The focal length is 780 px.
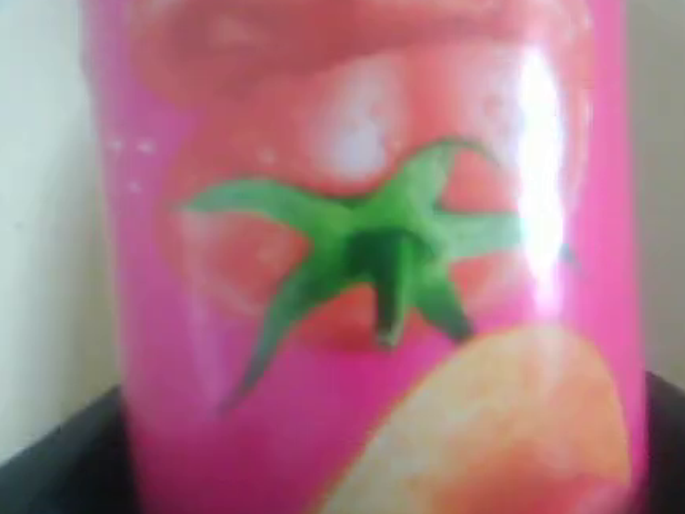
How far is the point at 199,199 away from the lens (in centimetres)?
8.3

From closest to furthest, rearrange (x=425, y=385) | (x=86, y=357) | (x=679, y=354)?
(x=425, y=385) < (x=679, y=354) < (x=86, y=357)

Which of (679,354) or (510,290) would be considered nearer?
(510,290)

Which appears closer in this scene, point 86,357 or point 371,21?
point 371,21

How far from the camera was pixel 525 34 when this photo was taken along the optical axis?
0.09 meters

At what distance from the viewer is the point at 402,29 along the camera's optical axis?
0.266ft

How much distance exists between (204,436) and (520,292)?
0.122 feet

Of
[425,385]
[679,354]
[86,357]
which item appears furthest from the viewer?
[86,357]

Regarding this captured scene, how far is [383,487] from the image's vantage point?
7.9 cm

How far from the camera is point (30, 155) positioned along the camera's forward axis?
196 millimetres

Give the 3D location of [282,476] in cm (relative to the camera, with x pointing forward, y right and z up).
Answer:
(8.1, -0.6, -2.3)

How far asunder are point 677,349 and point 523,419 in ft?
0.39

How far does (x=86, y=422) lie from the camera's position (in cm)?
10.4

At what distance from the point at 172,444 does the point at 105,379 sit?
0.553ft

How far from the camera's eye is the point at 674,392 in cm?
10.3

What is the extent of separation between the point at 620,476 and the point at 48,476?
0.07m

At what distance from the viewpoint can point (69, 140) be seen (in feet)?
0.67

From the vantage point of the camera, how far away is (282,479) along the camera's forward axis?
0.266 ft

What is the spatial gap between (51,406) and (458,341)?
0.552ft

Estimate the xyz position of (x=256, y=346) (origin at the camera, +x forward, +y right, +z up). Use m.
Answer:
(0.081, -0.009, -0.009)

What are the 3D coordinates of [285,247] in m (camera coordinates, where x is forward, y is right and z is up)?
(0.081, -0.006, 0.001)
